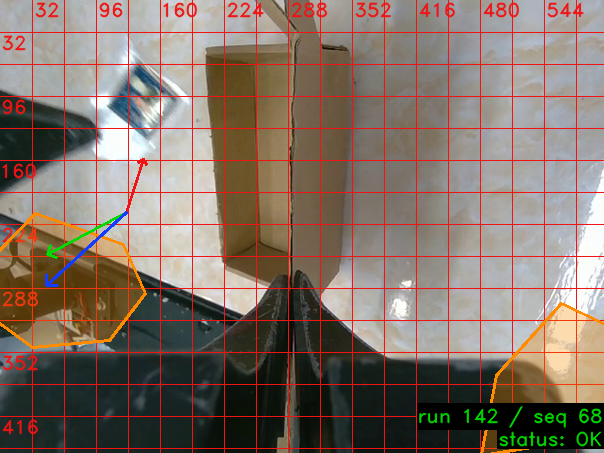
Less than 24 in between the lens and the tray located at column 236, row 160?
yep
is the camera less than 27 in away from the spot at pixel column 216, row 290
yep
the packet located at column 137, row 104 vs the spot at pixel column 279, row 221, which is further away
I think the spot at pixel column 279, row 221.
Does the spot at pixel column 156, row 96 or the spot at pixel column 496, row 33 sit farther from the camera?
The spot at pixel column 496, row 33 sits farther back.
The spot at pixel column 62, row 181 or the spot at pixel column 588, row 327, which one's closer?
the spot at pixel column 588, row 327
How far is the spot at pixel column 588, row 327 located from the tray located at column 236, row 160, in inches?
I get 11.6 in.
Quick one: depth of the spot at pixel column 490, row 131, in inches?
Around 10.2 in.
